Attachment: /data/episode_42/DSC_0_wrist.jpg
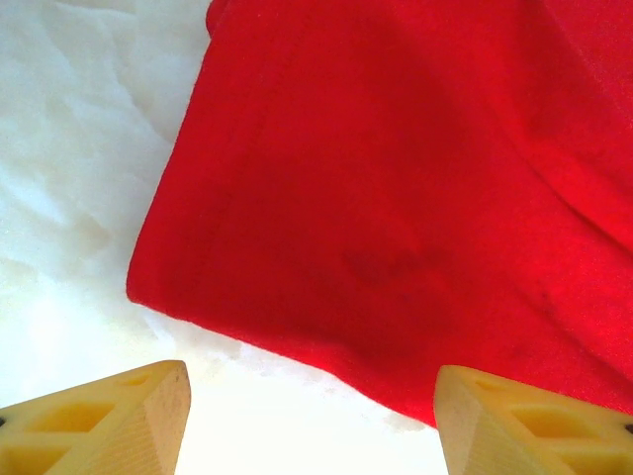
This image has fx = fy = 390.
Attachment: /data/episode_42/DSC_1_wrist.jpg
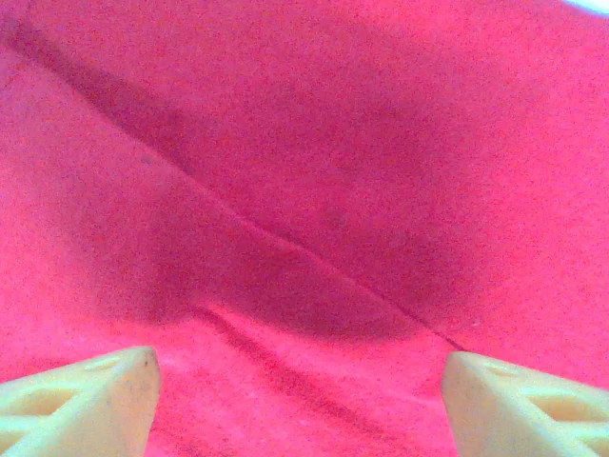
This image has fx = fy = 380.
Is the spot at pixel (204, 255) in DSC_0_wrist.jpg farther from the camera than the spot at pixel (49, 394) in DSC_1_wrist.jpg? Yep
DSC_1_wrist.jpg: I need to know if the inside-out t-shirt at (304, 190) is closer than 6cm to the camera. Nope
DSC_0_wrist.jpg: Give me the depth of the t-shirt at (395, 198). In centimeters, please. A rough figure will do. 13cm
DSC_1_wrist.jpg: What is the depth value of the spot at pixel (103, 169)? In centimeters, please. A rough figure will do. 12cm
